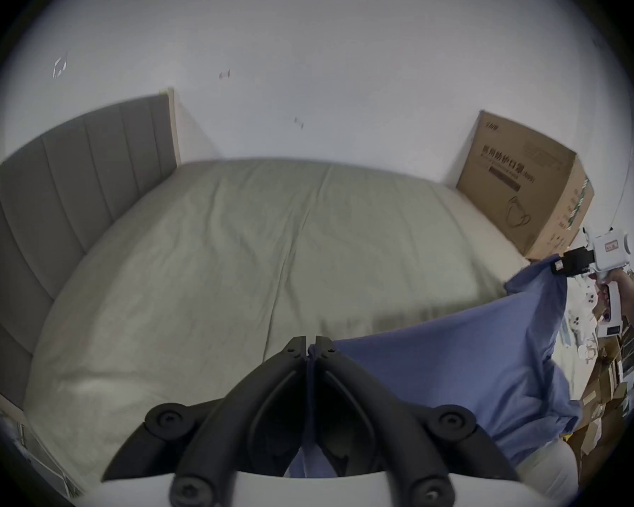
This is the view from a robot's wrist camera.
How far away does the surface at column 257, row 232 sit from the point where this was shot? About 423 millimetres
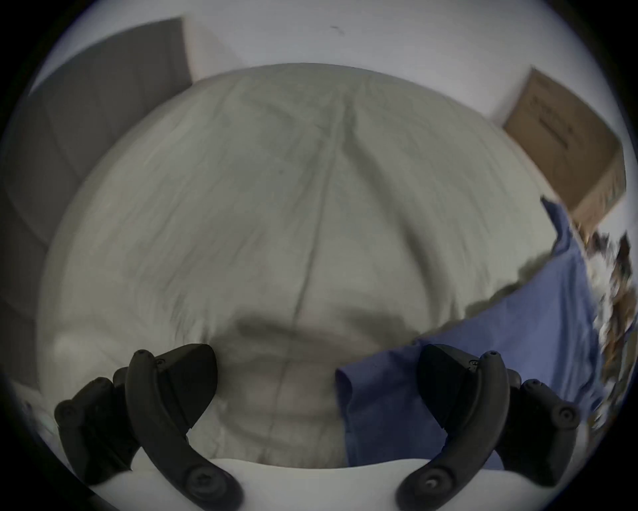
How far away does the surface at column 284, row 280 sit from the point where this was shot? About 85 millimetres
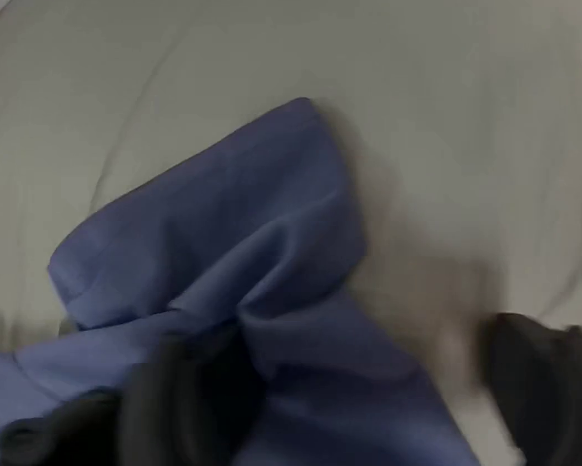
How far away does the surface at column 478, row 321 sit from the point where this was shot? About 90 millimetres
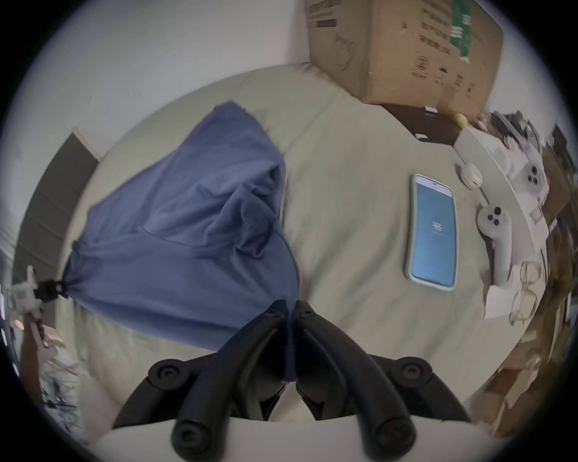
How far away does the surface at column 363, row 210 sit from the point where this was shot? About 188 millimetres
